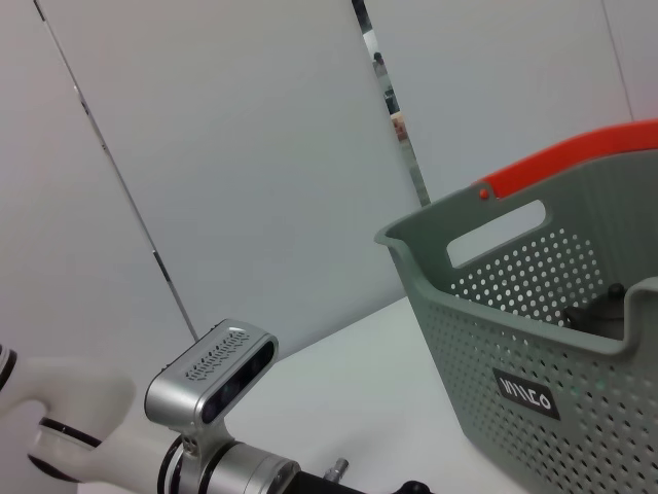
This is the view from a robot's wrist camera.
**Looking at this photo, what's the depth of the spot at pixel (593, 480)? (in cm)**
35.0 cm.

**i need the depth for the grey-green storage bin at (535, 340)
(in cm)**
33.5 cm.

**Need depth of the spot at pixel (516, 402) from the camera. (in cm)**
39.4 cm.

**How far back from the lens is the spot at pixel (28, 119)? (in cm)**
76.5 cm.

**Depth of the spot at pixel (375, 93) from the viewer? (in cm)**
90.3 cm.

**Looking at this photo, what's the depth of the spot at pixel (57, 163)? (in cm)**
78.0 cm.

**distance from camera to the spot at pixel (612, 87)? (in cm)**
62.2 cm.

